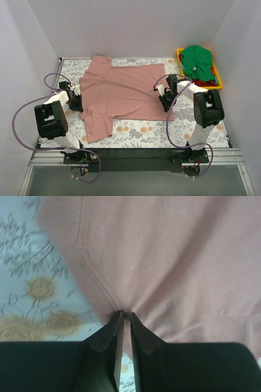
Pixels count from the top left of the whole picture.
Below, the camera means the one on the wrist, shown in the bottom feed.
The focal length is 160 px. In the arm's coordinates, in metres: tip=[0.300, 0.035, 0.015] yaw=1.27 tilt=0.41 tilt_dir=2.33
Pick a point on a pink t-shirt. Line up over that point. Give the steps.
Pink t-shirt: at (171, 257)
Spot straight below the gripper: (125, 313)
Offset right in the image ~ 0.042 m
Offset up in the image ~ 0.050 m
Image right, in the arm's axes = (cos(yaw), sin(yaw)) = (cos(1.27), sin(1.27)) = (0.296, 0.955)
Image up, in the arm's axes = (-sin(yaw), cos(yaw)) = (-0.955, 0.296)
Move = offset right * image right + offset up * image up = 0.042 * (0.296, 0.955) + 0.050 * (-0.955, 0.296) = (-0.035, 0.055) m
Goal = tip + move = (0.300, 0.035) + (-0.035, 0.055) = (0.265, 0.090) m
Distance to move = sqrt((-0.035)**2 + 0.055**2) = 0.065 m
Lined up before moving (within 0.02 m)? 0.065 >= 0.02, so no
